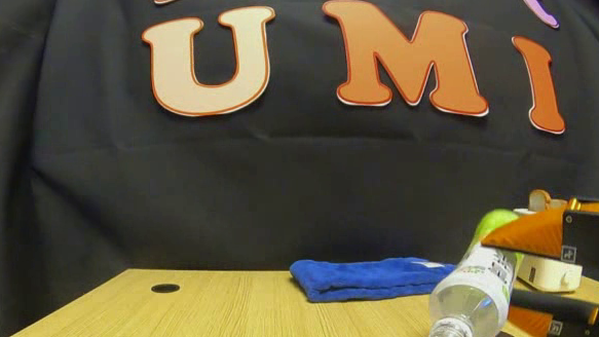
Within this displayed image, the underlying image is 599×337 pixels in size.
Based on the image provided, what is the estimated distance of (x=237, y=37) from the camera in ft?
2.45

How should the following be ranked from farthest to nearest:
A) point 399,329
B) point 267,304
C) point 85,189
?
point 85,189 > point 267,304 > point 399,329

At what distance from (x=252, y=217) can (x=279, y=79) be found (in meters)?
0.36

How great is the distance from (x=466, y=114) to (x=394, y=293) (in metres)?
0.50

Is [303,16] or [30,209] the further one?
[303,16]

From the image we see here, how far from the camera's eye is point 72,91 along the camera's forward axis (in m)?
0.70

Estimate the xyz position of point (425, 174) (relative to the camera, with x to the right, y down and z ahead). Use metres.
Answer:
(0.299, 0.000, 0.737)

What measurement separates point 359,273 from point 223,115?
1.556ft

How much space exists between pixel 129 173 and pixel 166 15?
0.50 metres

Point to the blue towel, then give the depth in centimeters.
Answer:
(369,276), 57.8 centimeters

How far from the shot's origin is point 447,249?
2.427 ft

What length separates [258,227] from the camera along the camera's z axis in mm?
714

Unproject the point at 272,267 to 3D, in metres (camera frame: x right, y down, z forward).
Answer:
(-0.056, 0.254, 0.714)

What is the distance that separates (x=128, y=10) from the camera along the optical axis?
0.75 metres

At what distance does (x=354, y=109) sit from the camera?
0.73 metres

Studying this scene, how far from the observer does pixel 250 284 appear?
2.012ft

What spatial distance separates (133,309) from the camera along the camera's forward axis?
0.43 metres

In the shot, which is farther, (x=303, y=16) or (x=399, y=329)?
(x=303, y=16)
